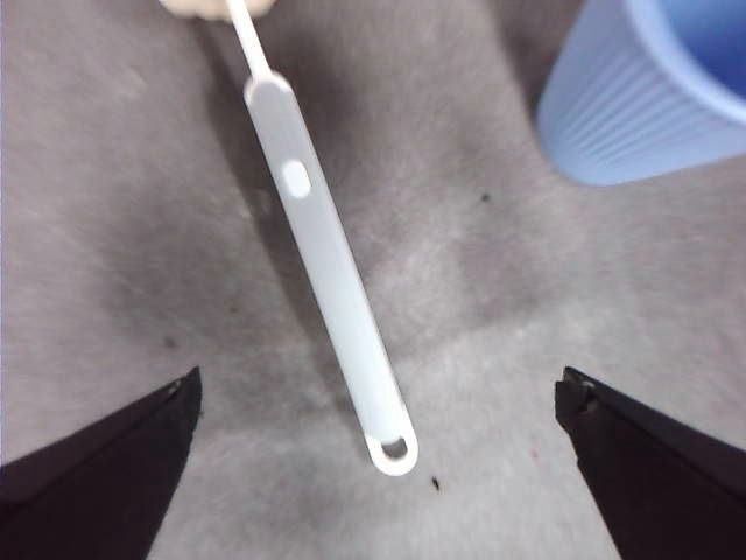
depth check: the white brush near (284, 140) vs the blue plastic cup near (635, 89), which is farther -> white brush
